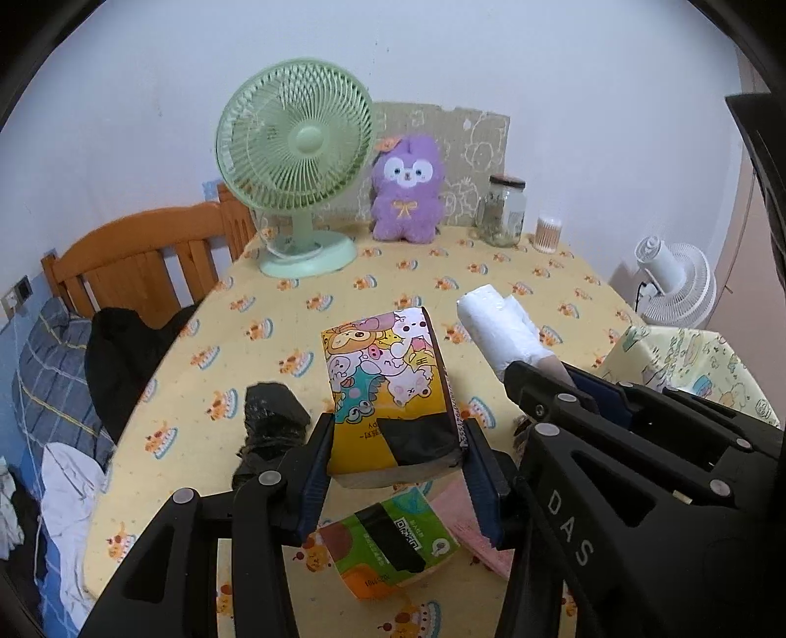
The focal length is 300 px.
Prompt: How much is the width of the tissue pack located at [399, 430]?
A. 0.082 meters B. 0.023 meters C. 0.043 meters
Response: C

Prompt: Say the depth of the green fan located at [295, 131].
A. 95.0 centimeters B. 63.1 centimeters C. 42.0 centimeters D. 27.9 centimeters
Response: D

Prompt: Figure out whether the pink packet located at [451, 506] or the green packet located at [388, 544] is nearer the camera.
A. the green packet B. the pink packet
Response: A

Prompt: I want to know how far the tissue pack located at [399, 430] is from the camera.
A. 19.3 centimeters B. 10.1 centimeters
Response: B

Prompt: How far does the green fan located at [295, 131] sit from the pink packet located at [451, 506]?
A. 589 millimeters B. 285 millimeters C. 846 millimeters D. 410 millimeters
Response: D

